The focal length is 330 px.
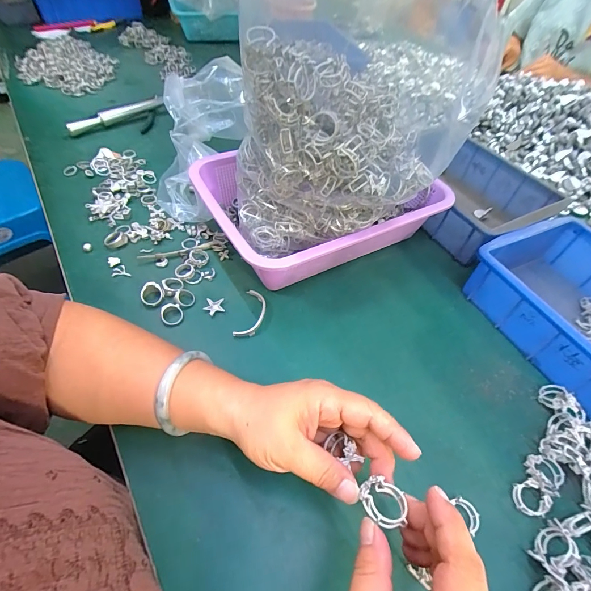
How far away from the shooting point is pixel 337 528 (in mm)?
262

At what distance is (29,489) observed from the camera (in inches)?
6.87

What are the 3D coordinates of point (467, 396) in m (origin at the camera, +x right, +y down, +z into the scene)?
(0.179, 0.106, 0.347)

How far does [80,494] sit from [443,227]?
19.06 inches

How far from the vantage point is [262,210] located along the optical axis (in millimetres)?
381

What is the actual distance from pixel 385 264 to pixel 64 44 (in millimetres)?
884

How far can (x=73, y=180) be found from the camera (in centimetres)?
51.3

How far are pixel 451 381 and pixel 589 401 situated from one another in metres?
0.125

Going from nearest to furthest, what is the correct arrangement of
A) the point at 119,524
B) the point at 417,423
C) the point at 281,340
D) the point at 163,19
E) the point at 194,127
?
the point at 119,524, the point at 417,423, the point at 281,340, the point at 194,127, the point at 163,19

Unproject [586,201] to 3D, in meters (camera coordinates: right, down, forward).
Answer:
(0.497, -0.161, 0.568)

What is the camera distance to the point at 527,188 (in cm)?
50.6

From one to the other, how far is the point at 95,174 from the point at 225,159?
0.763 feet

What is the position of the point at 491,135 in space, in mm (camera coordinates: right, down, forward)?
(379, -310, 642)

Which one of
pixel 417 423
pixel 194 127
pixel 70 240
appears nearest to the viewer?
pixel 417 423

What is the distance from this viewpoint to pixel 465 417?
333mm

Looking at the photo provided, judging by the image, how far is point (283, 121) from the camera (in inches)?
11.10

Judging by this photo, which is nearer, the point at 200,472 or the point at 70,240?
the point at 200,472

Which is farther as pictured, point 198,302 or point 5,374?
point 198,302

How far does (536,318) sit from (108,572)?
416 mm

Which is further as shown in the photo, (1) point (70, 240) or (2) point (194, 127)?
(2) point (194, 127)

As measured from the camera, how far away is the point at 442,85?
2.333 ft

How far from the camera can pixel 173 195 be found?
48.1cm

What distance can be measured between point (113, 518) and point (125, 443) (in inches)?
3.47
